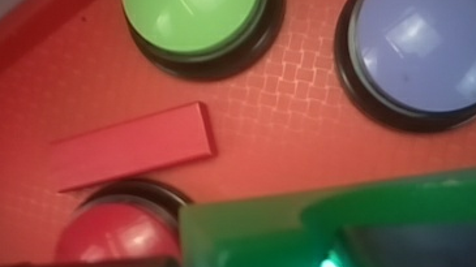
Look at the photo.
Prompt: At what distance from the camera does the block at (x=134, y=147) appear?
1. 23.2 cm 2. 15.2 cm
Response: 1. 23.2 cm

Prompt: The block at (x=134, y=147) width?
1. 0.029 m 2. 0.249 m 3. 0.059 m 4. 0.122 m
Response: 1. 0.029 m

